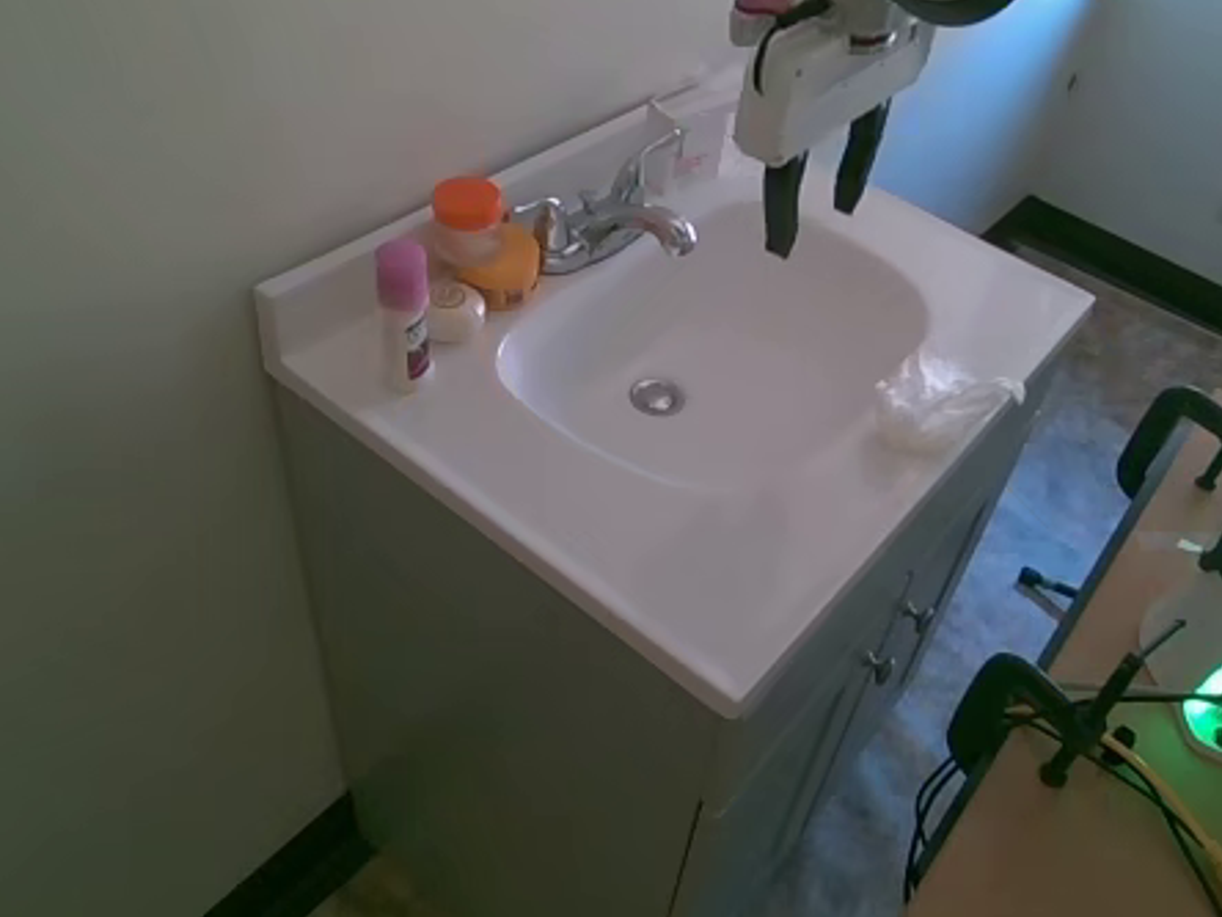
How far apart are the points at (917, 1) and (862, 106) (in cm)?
19.2
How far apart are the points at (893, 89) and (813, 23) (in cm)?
12.3
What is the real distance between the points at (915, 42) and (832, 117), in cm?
10.4
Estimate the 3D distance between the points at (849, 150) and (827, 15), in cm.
15.6
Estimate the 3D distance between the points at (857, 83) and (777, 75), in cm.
9.3
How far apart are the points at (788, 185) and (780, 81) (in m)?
0.10
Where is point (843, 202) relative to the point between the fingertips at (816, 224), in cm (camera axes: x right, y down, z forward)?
2.4, -2.1, 2.2
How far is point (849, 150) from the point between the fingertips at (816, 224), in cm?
6.1
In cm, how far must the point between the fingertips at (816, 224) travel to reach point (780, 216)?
6.3
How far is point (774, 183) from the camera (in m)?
0.77
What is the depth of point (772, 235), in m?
0.81
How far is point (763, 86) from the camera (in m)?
0.68
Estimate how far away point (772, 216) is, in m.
0.79
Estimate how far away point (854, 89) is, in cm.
74.7
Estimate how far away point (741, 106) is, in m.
0.70
